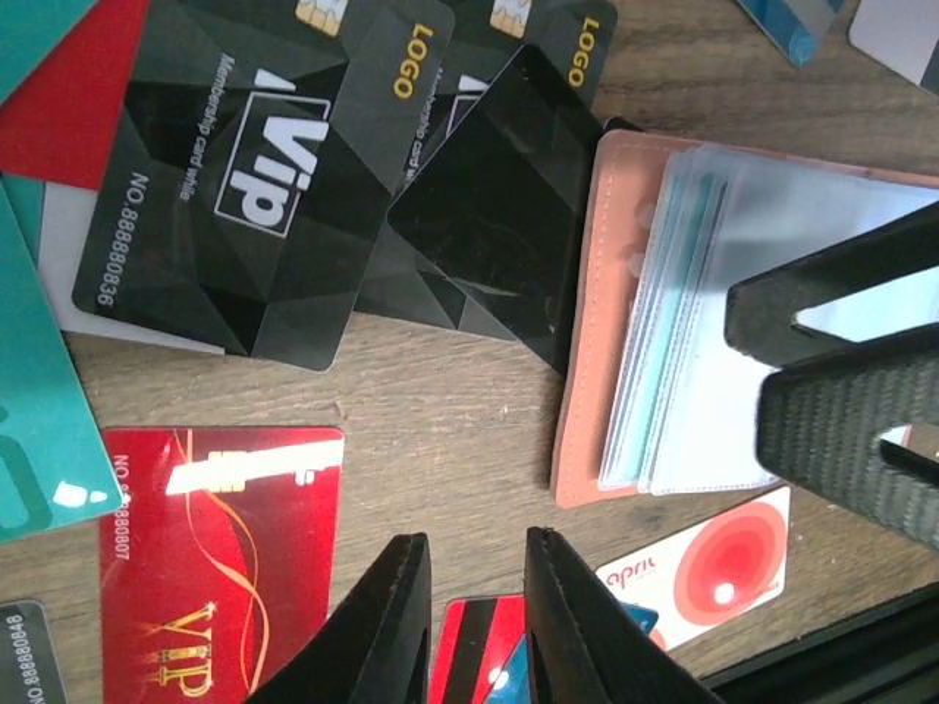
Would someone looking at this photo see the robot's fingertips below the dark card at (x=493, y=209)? yes
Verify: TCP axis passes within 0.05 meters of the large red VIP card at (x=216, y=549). no
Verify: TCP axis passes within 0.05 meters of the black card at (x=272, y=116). no
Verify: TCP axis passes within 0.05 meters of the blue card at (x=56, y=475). no
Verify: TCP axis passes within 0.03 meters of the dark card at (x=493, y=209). no
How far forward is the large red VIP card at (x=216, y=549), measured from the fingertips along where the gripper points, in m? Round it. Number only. 0.04
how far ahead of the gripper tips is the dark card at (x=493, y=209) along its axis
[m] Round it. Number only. 0.07
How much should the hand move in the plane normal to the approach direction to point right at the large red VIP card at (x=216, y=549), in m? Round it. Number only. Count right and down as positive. (-0.06, 0.03)
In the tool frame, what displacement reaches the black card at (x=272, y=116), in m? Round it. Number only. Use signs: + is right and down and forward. (-0.04, -0.07, 0.05)
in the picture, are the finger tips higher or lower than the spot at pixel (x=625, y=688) higher
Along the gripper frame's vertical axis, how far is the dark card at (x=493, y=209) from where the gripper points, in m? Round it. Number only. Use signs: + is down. -0.05
